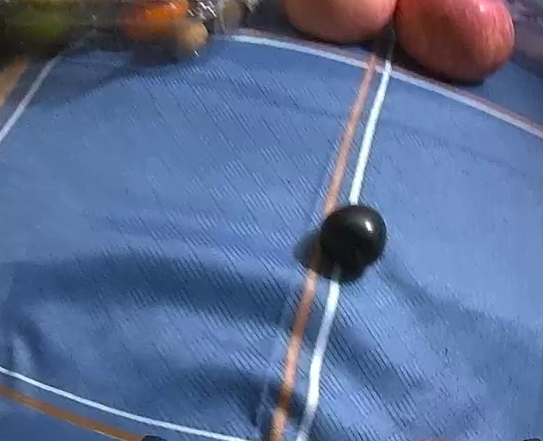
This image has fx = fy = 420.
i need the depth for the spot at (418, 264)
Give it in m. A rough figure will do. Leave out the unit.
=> 0.18
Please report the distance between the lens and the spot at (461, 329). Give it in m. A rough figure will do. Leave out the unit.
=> 0.16
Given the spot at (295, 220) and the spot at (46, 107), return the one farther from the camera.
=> spot at (46, 107)
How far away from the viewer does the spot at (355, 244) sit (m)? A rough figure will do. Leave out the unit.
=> 0.16
